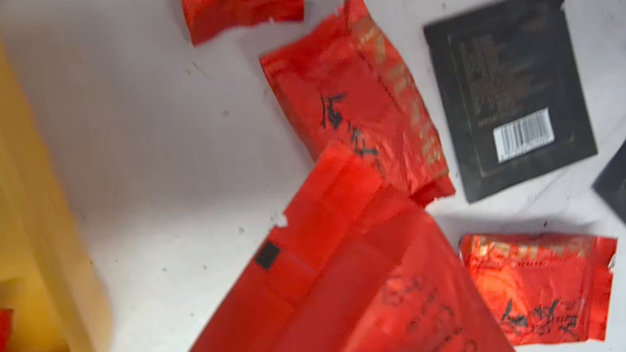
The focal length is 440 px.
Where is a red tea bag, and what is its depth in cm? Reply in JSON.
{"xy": [342, 82], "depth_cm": 19.1}
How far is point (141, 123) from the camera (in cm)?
19.9
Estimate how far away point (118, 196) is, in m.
0.200
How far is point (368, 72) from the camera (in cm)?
19.4
